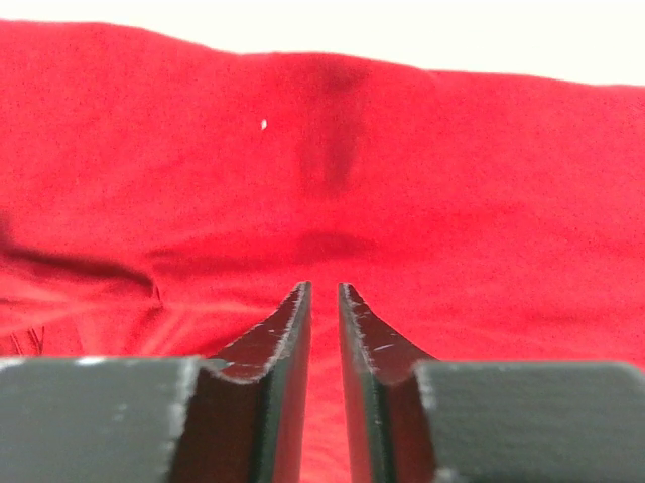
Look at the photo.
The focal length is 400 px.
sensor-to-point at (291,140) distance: 17.2 centimeters
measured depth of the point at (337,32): 15.7 centimeters
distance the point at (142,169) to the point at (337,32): 10.4 centimeters
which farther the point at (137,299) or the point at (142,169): the point at (137,299)
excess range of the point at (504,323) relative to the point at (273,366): 12.6 centimeters
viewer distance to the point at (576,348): 19.7 centimeters
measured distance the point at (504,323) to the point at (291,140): 13.7 centimeters
